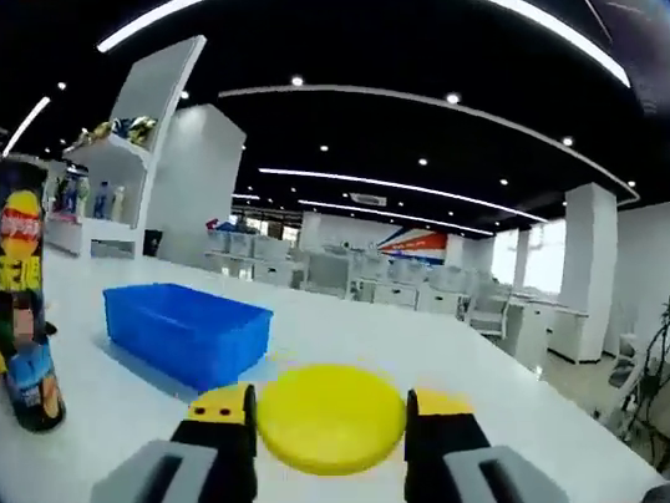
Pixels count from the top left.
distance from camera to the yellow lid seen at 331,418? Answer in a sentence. It's roughly 0.08 m from the lens.
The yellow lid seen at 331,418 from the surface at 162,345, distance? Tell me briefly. About 0.26 m.
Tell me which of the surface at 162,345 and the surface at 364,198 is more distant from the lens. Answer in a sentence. That's the surface at 364,198.
